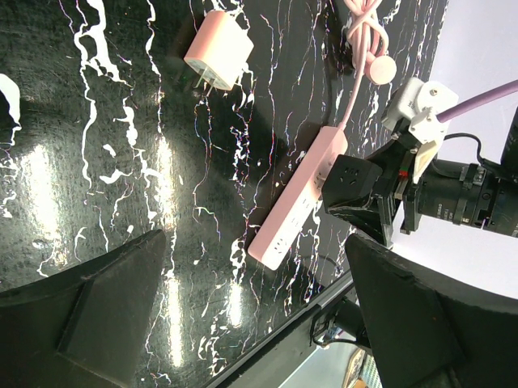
Does the distance between the plug @ (222,46) and the gripper's forward line exceed 0.6 in? Return a boolean.
true
Which way does the plug @ (222,46) have to go in the picture to reach the long pink power strip @ (281,226)? Up or down?
down
which way to slide the long pink power strip @ (281,226) so it lines up with the gripper, left or right in the photo?
left
